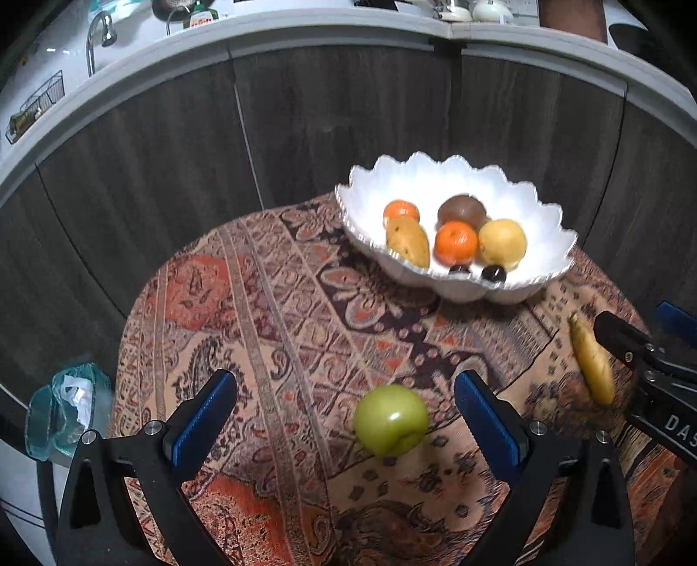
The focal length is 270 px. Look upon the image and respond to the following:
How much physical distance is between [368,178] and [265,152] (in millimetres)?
207

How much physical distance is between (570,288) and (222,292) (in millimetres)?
402

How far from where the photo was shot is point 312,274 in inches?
11.38

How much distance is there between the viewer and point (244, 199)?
1.464 feet

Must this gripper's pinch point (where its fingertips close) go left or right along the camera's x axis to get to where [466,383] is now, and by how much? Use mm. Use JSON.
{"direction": "right", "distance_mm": 48}

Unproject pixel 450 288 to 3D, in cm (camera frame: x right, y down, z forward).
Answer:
(8.1, -0.6, 19.8)

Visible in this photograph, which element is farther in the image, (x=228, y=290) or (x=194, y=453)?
(x=228, y=290)

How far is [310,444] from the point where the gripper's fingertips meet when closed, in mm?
84

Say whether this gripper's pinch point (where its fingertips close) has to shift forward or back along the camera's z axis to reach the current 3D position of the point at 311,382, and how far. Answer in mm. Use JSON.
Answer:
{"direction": "forward", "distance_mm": 72}

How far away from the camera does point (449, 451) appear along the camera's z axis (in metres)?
0.157

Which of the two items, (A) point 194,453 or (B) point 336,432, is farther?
(B) point 336,432

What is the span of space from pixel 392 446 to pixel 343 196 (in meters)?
0.246

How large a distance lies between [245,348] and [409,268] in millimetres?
157

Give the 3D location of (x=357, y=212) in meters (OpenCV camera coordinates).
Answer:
(0.014, -0.095, 0.296)

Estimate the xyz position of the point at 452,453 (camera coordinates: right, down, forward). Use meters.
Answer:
(0.076, 0.112, 0.156)

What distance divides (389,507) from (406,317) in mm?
164

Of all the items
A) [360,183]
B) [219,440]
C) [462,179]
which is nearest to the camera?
[219,440]

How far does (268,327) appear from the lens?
244 mm

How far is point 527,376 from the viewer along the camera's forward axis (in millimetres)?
187

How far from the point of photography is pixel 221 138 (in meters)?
0.351

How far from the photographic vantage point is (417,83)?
405 millimetres

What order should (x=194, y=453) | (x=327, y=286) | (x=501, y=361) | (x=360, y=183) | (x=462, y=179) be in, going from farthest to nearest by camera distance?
(x=462, y=179) > (x=360, y=183) > (x=327, y=286) > (x=501, y=361) > (x=194, y=453)

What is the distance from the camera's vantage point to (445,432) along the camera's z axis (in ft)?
0.549

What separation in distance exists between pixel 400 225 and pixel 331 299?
0.336ft

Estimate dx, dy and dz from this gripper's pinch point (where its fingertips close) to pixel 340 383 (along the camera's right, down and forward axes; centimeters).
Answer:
(-0.4, 3.3, 7.0)

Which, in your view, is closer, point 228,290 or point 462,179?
point 228,290

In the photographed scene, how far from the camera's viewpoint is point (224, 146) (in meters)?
0.363
